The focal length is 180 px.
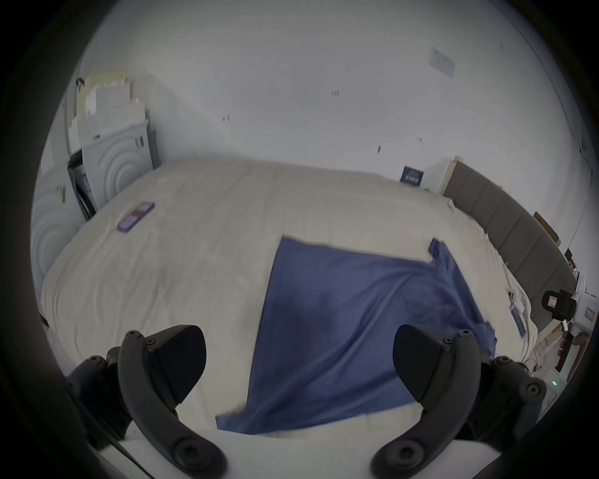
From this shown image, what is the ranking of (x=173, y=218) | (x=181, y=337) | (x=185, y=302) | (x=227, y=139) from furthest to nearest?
(x=227, y=139)
(x=173, y=218)
(x=185, y=302)
(x=181, y=337)

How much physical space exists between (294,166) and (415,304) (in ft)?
2.879

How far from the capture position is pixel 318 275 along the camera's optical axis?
0.386m

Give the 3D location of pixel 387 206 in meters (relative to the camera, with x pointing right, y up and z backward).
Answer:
(0.373, 0.141, -0.686)

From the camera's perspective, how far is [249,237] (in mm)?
449

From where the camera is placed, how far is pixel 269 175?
0.794 metres

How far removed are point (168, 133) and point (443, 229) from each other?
1.764 m

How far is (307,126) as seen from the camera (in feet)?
3.000

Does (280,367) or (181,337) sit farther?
(280,367)

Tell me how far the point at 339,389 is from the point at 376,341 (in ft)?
0.382

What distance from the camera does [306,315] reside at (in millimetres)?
314

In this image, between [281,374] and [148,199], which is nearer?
[281,374]

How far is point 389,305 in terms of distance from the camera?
34.2cm

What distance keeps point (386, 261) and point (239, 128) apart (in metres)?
1.087

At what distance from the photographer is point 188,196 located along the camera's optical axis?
58.2cm

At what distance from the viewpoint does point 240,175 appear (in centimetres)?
76.4

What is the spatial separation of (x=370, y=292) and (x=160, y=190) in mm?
890

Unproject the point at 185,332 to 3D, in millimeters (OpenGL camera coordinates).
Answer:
(-54, -44, -65)

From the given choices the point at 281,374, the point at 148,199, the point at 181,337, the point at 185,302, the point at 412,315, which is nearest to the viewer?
the point at 181,337

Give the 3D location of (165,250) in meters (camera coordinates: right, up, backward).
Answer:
(-0.352, -0.028, -0.374)

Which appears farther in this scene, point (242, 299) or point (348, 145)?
point (348, 145)

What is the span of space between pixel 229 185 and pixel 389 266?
658mm

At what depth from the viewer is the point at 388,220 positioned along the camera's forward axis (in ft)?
1.977
